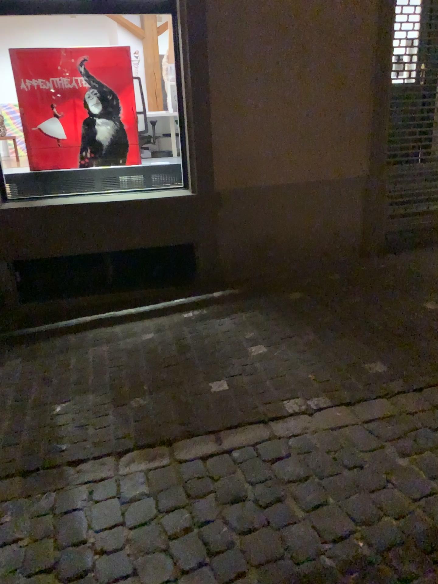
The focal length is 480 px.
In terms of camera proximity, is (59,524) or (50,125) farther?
(50,125)

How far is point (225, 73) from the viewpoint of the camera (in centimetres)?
366

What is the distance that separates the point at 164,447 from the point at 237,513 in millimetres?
555

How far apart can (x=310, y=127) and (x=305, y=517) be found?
10.0 ft

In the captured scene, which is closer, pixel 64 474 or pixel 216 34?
pixel 64 474

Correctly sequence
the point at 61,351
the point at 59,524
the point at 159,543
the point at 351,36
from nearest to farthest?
the point at 159,543, the point at 59,524, the point at 61,351, the point at 351,36

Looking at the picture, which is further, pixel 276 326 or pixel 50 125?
pixel 50 125

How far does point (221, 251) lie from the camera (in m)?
4.10

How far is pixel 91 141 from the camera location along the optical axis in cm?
393

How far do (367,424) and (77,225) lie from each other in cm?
257

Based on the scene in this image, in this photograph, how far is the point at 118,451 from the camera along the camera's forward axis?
7.52ft

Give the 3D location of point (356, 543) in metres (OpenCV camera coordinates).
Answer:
(0.47, 0.89, 1.66)

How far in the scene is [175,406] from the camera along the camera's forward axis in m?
2.58

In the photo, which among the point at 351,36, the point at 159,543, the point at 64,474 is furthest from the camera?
the point at 351,36

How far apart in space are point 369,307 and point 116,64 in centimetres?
270

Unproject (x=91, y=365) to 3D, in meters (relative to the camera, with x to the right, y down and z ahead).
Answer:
(-0.81, 0.51, 3.08)

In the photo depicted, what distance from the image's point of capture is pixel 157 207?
3850 mm

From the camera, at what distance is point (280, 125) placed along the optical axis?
12.7ft

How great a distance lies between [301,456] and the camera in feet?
7.02

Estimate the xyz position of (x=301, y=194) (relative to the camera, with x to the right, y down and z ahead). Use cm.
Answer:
(70, -77, 409)

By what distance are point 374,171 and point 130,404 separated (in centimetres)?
291

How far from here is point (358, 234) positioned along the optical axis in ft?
14.2

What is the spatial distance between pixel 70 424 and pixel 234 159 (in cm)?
238
